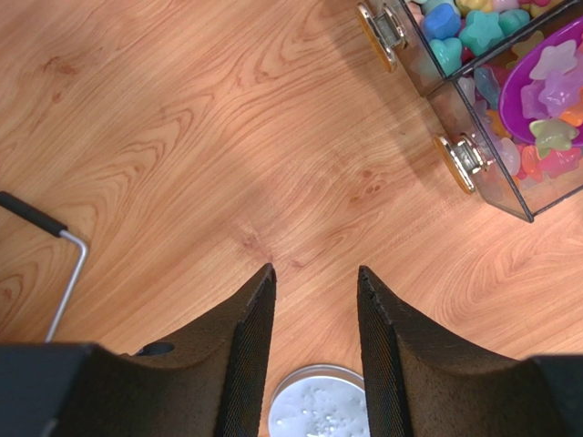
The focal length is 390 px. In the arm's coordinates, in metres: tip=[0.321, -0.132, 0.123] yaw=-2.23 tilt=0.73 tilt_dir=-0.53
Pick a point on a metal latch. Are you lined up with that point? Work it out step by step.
Metal latch: at (383, 31)
Going straight down, the gripper lands at: (338, 222)
Error right in the image ≈ 0.026 m
Error up in the image ≈ 0.109 m
Image right, in the arm's axes = (cos(yaw), sin(yaw)) = (cos(-2.23), sin(-2.23)) = (-0.612, -0.790)
Image up, in the arm's axes = (-sin(yaw), cos(yaw)) = (0.790, -0.612)
Move = error right × image right + error up × image up = 0.026 × (-0.612, -0.790) + 0.109 × (0.790, -0.612) = (0.070, -0.087) m
Target = tip + move = (0.321, -0.132) + (0.070, -0.087) = (0.391, -0.219) m
Length of the move = √(0.070² + (-0.087)²) = 0.112 m
Lined up (within 0.02 m)? 0.112 ≥ 0.02, so no
